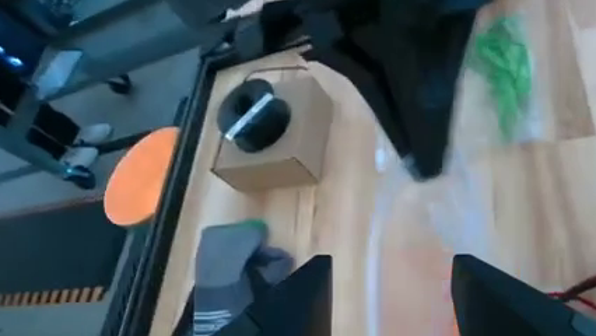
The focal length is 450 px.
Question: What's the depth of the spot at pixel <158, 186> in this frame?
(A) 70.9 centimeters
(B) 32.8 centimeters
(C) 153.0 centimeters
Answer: A

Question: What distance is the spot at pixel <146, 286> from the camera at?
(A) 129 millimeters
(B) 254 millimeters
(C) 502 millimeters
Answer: C

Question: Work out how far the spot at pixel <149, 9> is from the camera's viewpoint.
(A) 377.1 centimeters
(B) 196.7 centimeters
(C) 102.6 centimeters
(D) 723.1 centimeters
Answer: B

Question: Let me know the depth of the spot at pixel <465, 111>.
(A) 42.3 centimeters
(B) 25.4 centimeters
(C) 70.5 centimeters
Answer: A

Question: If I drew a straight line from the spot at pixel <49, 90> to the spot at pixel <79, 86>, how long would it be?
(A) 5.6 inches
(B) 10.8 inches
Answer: A

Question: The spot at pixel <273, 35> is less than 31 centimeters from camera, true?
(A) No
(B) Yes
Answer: B

